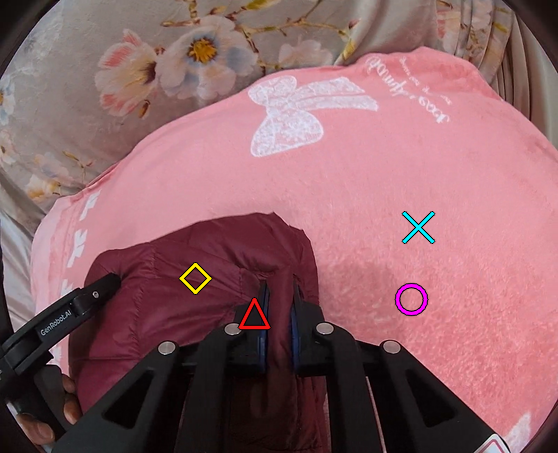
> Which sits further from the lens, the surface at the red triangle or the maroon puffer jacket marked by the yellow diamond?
the maroon puffer jacket marked by the yellow diamond
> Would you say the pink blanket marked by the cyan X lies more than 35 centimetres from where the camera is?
nope
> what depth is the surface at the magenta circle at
13.0 centimetres
